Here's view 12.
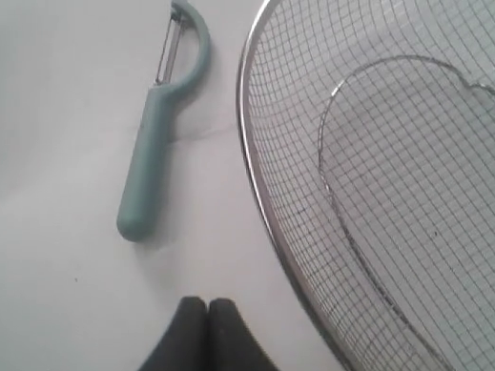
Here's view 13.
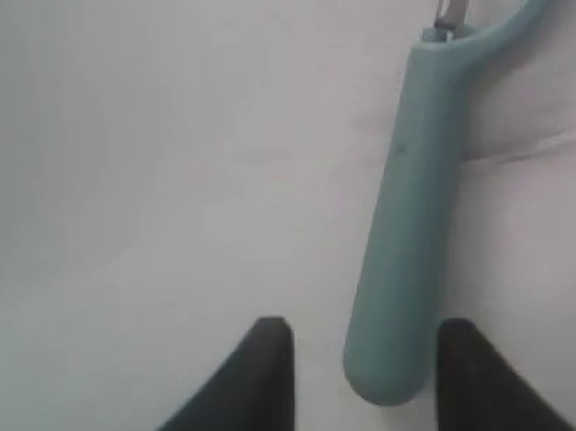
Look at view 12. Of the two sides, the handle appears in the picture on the left.
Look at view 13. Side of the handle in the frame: right.
